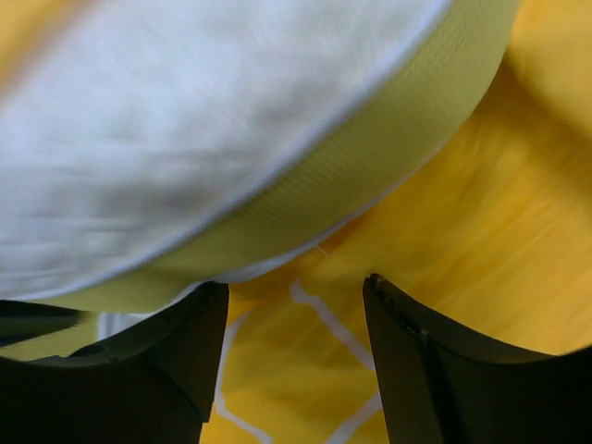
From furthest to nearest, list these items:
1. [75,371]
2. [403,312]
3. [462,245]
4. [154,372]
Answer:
1. [462,245]
2. [403,312]
3. [154,372]
4. [75,371]

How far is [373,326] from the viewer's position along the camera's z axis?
128 millimetres

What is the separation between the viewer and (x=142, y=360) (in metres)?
0.067

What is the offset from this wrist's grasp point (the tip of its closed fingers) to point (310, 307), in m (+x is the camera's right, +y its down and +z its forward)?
(0.006, 0.013, 0.011)

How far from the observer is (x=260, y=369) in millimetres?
164

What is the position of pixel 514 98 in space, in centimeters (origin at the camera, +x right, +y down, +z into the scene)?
(7.8, -4.6, 13.2)

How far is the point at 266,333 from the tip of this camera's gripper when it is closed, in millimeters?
32

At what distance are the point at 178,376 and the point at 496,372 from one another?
67 millimetres

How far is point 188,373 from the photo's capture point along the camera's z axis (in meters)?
0.093

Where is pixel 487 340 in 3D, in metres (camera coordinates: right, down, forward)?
(0.041, 0.025, 0.079)

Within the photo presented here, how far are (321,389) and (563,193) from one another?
122 millimetres

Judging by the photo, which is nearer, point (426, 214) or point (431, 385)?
point (431, 385)

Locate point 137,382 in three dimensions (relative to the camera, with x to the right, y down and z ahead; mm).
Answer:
(-29, 28, 64)

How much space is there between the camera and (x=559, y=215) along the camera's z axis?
13.2cm

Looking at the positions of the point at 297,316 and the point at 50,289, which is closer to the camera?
the point at 50,289

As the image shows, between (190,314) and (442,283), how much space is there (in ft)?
0.327

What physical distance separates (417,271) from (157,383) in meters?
0.109

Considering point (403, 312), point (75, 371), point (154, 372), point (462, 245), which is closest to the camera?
point (75, 371)

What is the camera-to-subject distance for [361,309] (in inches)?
6.12

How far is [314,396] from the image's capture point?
0.158 m

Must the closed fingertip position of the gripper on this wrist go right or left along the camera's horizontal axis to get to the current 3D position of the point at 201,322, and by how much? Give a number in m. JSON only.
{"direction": "left", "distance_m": 0.026}

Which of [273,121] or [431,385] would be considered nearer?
[431,385]

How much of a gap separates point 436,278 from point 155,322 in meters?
0.107

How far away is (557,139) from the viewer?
0.129m

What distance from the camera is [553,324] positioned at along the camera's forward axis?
133 mm

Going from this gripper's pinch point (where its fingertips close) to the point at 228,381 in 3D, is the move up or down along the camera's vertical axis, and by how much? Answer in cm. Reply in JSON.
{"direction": "down", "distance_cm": 4.9}
